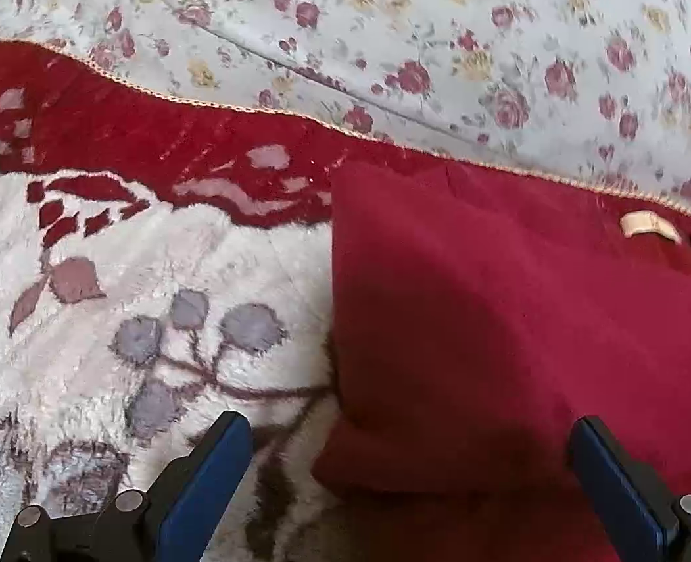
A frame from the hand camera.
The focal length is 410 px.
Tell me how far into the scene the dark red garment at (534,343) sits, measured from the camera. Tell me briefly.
The distance between the lens and the dark red garment at (534,343) is 132 millimetres.

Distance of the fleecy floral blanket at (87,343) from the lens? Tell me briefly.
Looking through the camera, the fleecy floral blanket at (87,343) is about 156 millimetres away.

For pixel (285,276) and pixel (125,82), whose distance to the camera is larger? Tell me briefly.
Looking at pixel (285,276) and pixel (125,82), the one further back is pixel (125,82).

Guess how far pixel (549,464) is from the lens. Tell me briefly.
Pixel (549,464) is at a depth of 105 millimetres.

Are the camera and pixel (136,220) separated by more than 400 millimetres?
no

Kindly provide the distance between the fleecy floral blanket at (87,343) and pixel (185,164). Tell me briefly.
Measured in 3D, the distance from the fleecy floral blanket at (87,343) to pixel (185,164) is 150 millimetres.

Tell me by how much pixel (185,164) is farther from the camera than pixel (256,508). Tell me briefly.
The depth gap between pixel (256,508) and the farther pixel (185,164) is 145 millimetres.

